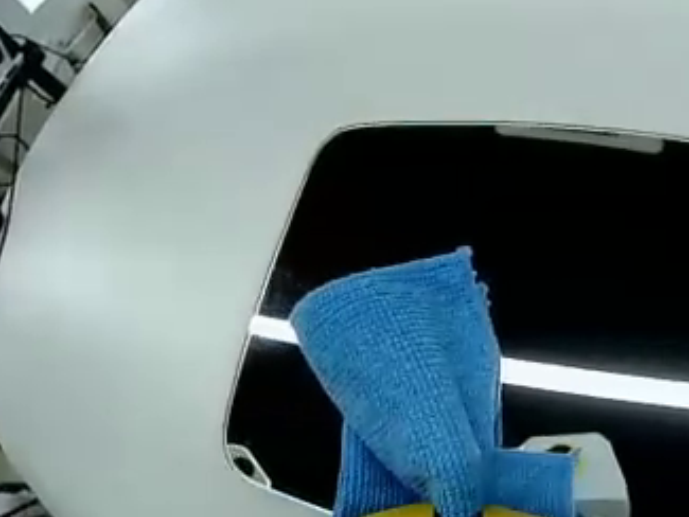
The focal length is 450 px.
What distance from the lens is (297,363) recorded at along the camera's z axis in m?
0.168

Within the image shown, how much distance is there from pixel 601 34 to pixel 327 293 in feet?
0.632

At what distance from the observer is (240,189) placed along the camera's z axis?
236 millimetres

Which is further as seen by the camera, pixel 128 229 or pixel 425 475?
pixel 128 229

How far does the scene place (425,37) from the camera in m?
0.233

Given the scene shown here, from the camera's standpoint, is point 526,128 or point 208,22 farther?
point 208,22

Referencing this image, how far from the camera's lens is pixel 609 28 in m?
0.183

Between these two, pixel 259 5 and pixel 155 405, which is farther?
pixel 259 5

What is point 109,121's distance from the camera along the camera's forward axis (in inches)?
15.76

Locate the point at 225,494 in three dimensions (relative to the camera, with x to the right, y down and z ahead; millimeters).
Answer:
(-54, 95, 164)

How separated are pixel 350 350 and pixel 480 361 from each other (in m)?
0.035

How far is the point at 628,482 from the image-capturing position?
9.9 cm

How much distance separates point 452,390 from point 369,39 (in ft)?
0.739

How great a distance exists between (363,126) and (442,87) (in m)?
0.043

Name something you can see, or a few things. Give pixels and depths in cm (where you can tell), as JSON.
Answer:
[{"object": "round white table", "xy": [431, 26], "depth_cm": 23.6}, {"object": "blue cleaning cloth", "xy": [414, 376], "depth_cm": 10.7}, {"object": "dark rectangular mirror", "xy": [643, 301]}]

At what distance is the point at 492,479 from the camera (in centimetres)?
9.6

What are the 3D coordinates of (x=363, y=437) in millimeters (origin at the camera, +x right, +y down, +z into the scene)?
(4, 46, 109)

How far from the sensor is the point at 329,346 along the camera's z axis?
12.2 centimetres
